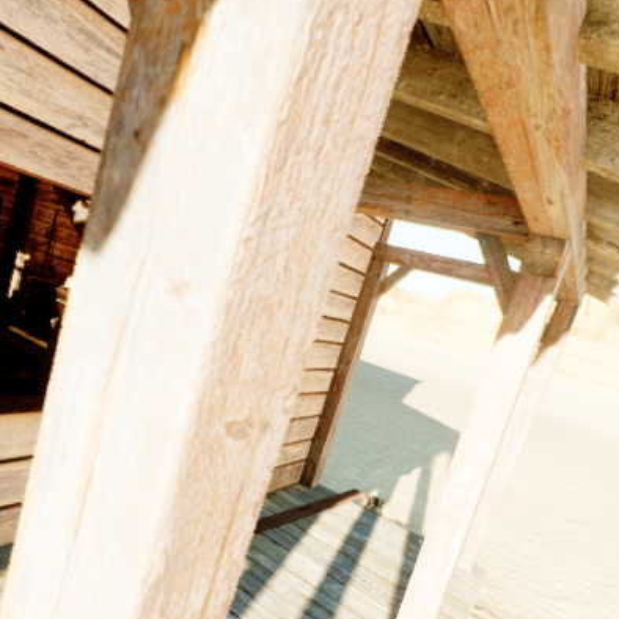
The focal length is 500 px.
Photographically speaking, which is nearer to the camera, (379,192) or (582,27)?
(582,27)

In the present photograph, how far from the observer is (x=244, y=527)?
517mm

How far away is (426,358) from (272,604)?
4681 cm

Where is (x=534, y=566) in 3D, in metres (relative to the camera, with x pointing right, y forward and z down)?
(2.87, 6.54, 3.35)

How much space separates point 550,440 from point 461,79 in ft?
63.4

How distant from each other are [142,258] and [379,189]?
8.83 ft

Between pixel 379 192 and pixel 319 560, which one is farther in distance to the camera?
pixel 319 560

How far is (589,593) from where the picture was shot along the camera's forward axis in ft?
20.5

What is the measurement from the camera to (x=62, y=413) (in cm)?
45

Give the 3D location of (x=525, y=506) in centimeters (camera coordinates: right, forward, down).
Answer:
(381, 918, 358)

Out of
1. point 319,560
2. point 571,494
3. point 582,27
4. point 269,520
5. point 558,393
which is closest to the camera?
point 582,27

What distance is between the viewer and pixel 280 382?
50 cm

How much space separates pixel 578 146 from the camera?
1.72 metres

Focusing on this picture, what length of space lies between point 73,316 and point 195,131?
0.20 metres

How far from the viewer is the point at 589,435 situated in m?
24.3

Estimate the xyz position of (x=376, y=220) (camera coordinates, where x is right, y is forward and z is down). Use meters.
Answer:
(0.65, 5.44, -0.88)

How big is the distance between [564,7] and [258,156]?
920mm

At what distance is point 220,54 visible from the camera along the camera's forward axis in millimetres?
398

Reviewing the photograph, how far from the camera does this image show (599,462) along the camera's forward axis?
55.9 feet

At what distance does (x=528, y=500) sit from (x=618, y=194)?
28.9 ft

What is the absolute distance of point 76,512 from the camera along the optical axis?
0.43m

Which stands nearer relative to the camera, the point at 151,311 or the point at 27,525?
the point at 151,311

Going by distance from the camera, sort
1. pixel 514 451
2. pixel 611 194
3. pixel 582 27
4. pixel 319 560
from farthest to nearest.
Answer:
pixel 514 451
pixel 319 560
pixel 611 194
pixel 582 27
